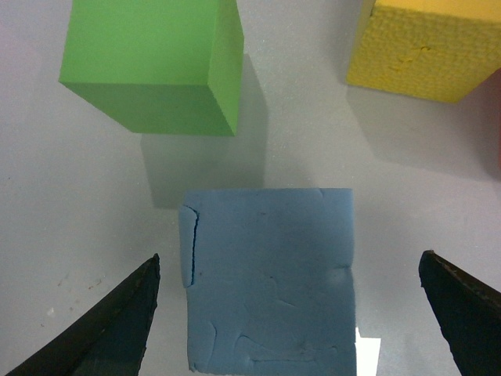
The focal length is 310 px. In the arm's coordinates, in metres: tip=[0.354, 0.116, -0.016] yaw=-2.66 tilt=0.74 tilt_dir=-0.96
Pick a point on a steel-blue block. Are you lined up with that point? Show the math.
Steel-blue block: at (270, 277)
Spot straight below the gripper: (276, 261)
Gap right in the picture ≈ -0.002 m
Gap up in the picture ≈ -0.006 m
Picture right, in the arm's axes = (cos(yaw), sin(yaw)) = (cos(-2.66), sin(-2.66)) = (-0.886, -0.463)
Picture up, in the arm's axes = (-sin(yaw), cos(yaw)) = (0.463, -0.886)
Move = gap right × picture right + gap up × picture up = -0.002 × (-0.886, -0.463) + (-0.006) × (0.463, -0.886) = (-0.001, 0.006) m
New position = tip + move = (0.354, 0.116) + (-0.001, 0.006) = (0.353, 0.122) m
Distance to move = √((-0.001)² + 0.006²) = 0.006 m
Lined up (within 0.02 m)? 0.006 < 0.02, so yes
